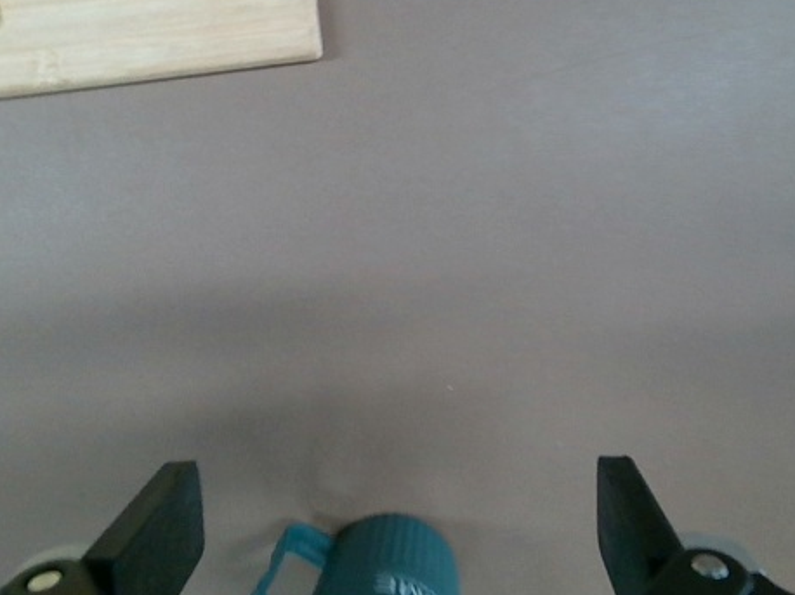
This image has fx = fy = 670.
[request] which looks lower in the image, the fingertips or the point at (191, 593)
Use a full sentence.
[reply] The point at (191, 593) is lower in the image.
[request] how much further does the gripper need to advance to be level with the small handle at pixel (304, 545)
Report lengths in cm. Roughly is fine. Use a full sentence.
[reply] The approach depth from the fingertips to the small handle at pixel (304, 545) is about 18 cm.
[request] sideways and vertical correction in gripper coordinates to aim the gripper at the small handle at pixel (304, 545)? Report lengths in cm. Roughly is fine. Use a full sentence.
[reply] The sideways and vertical offset from the gripper's axis to the small handle at pixel (304, 545) is 6 cm left and 13 cm down.
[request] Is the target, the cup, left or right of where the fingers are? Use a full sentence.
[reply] In the photo, the cup is found to the left of the gripper.
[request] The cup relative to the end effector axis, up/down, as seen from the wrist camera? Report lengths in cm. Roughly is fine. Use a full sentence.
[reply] In the eye-in-hand camera, the up/down gap between the gripper's aim and the cup is 12 cm down.
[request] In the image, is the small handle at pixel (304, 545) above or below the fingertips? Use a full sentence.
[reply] The small handle at pixel (304, 545) appears below the fingertips in the image.
